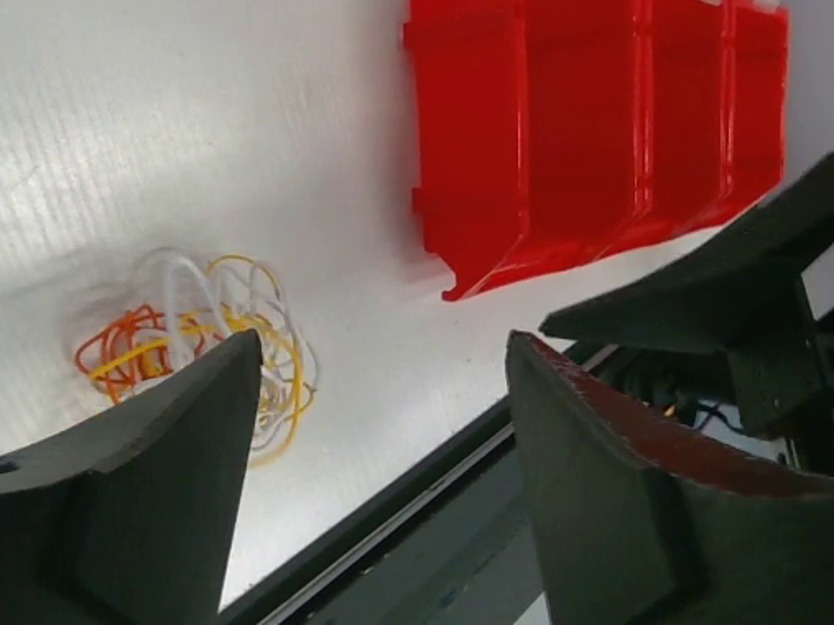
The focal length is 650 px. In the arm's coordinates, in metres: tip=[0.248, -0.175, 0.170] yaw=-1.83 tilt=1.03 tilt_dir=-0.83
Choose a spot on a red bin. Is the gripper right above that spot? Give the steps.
Red bin: pixel (583, 114)
Where the gripper would land: (127, 287)
Offset right in the image ≈ 0.266 m
Offset up in the image ≈ 0.093 m
Image right, in the arm's axes = (cos(yaw), sin(yaw)) = (cos(-1.83), sin(-1.83)) = (-0.256, -0.967)
Image up, in the arm's axes = (-sin(yaw), cos(yaw)) = (0.967, -0.256)
Move = offset right · image right + offset up · image up = 0.266 · (-0.256, -0.967) + 0.093 · (0.967, -0.256) = (0.022, -0.281) m
Goal = tip + move = (0.248, -0.175) + (0.022, -0.281) = (0.270, -0.456) m
Length of the move = √(0.022² + (-0.281)²) = 0.282 m
Lined up (within 0.02 m)? 0.282 ≥ 0.02, so no
